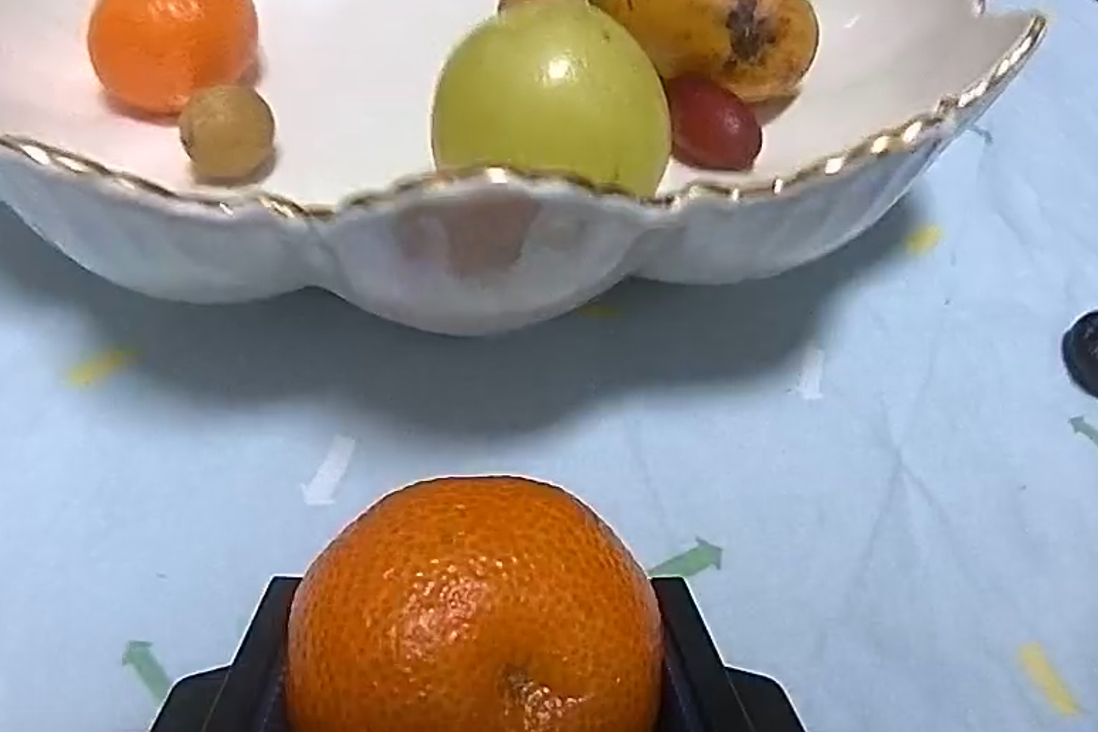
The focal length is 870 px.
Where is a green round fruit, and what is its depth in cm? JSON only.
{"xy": [552, 88], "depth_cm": 15.2}
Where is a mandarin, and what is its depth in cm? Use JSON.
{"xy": [473, 639], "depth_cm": 8.7}
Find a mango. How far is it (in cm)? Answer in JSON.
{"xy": [717, 17], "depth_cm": 18.4}
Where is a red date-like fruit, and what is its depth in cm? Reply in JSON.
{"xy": [717, 132], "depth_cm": 18.7}
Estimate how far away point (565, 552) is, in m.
0.10
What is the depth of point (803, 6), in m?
0.19
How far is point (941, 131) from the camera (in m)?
0.11
